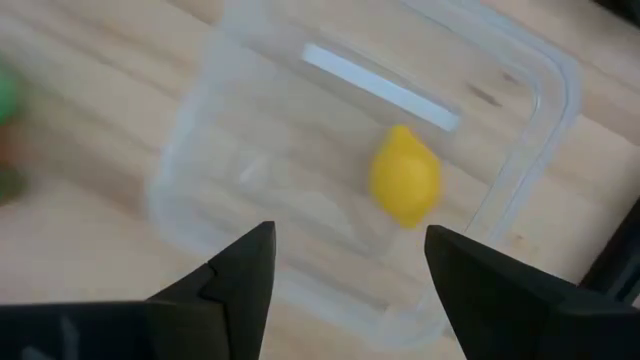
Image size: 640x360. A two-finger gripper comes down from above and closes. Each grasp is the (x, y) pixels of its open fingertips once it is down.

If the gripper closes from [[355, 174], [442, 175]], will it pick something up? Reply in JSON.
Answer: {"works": true}

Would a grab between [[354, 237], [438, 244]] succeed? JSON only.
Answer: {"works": false, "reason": "misses"}

